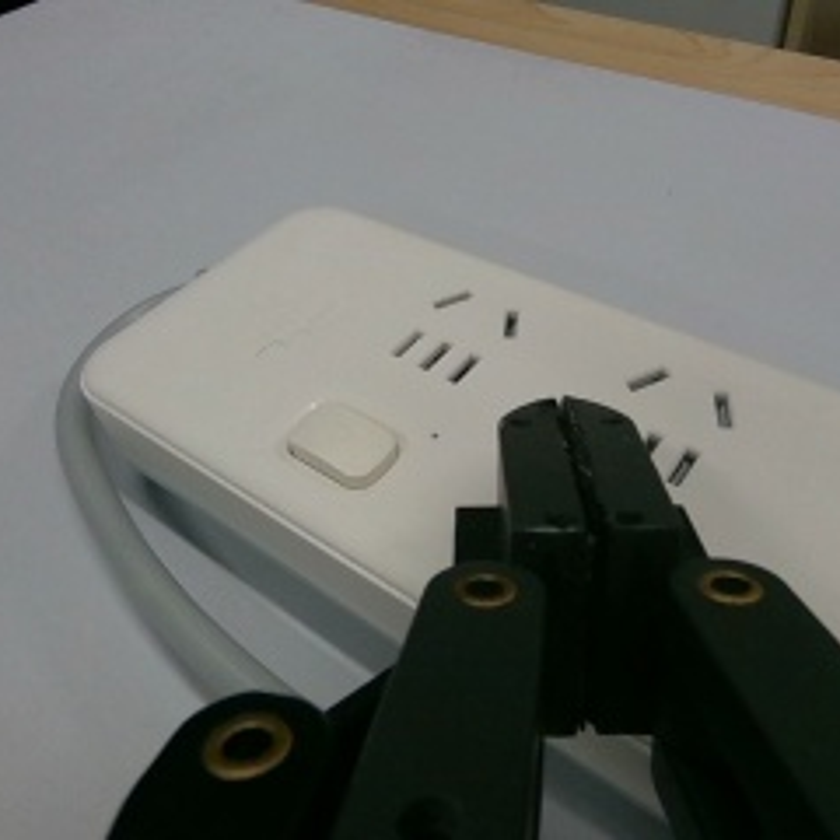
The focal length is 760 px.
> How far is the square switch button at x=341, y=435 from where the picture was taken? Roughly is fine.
About 5 inches.
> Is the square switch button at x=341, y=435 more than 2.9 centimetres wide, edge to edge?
No.
